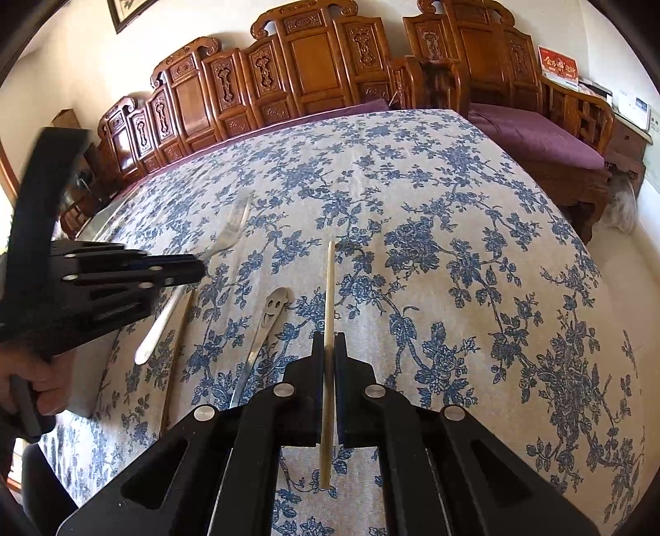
What distance is the spot at pixel (190, 111) from the camera at in inches? Leave out the unit.
40.9
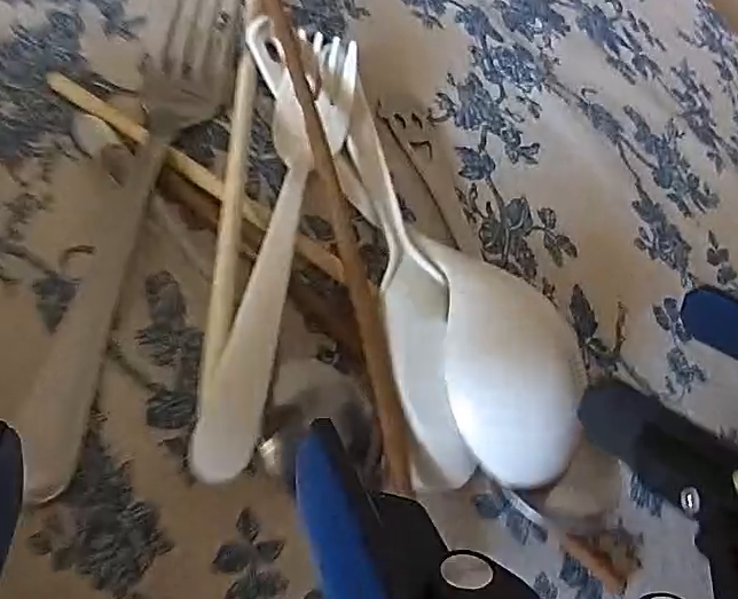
What distance is the spot at pixel (308, 332) from the camera at in inches? Leave out the unit.
7.7
